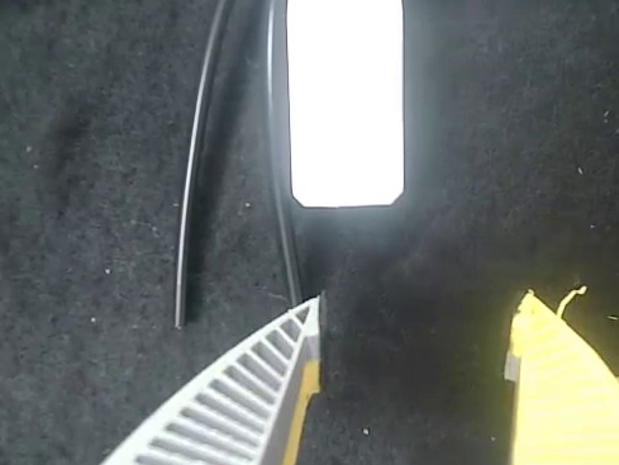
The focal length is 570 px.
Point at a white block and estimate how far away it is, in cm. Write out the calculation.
Pixel: (346, 72)
Edge pixels: (287, 73), (403, 73)
Apparent size = 403 − 287 = 116 px
Actual size ≈ 2.1 cm
Distance = focal length × actual size ÷ apparent size = 570 × 2.1 ÷ 116 = 10.3 cm
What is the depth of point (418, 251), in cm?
13.9
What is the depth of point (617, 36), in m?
0.133
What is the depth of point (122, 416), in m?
0.143
